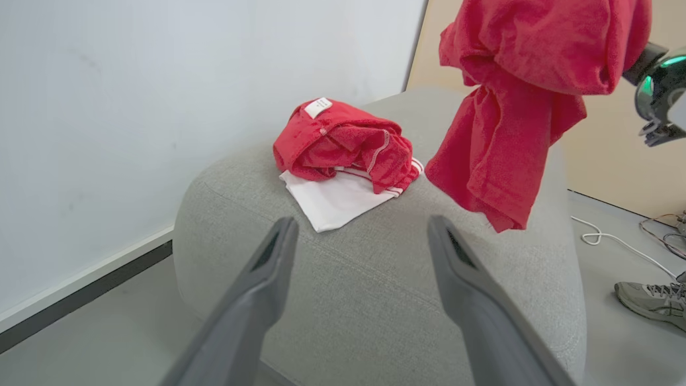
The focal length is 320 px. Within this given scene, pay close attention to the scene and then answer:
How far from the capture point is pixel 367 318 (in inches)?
13.47

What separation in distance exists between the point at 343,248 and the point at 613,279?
41.50 inches

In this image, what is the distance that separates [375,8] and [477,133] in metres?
1.018

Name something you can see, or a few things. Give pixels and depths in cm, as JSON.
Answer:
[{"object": "red garment", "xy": [527, 80], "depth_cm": 20.1}, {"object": "seat", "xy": [393, 292], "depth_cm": 34.0}]

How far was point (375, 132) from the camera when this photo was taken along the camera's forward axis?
0.405 meters

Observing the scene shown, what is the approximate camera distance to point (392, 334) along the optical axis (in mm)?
332

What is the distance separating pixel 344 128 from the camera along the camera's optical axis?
0.403 metres

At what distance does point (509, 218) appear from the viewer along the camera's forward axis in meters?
0.281

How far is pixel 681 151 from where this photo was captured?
1173mm

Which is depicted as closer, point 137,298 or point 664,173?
point 137,298

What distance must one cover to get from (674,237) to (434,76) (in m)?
1.238

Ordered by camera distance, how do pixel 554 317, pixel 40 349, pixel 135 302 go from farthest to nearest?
pixel 135 302
pixel 40 349
pixel 554 317

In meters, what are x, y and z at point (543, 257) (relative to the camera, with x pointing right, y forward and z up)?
(0.248, 0.383, -0.079)

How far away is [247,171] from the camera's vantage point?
1.494 ft

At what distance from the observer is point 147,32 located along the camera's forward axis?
20.86 inches

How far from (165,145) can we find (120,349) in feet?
1.229

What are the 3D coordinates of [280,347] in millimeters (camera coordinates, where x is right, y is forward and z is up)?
(-82, 419, -203)

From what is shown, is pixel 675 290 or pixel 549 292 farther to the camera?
pixel 675 290
